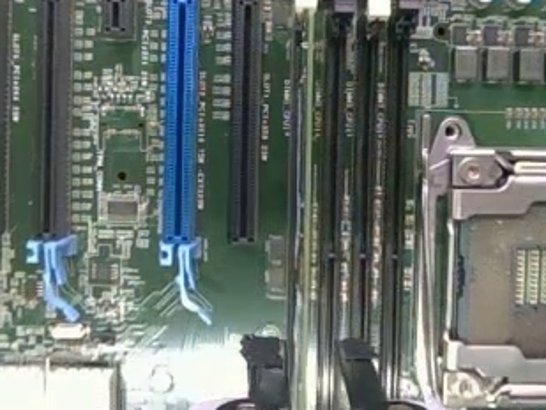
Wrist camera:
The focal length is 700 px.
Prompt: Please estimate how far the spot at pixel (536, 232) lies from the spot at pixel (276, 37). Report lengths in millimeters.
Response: About 105 mm apart.

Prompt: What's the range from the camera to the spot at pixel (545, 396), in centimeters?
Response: I'd estimate 22.9 cm.

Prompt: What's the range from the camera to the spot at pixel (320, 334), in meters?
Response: Around 0.230 m.

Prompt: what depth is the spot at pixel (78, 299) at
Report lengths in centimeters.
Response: It's 23.1 cm away.

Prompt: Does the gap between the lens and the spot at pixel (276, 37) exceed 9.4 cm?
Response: yep

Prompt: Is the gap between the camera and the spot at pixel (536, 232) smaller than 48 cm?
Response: yep

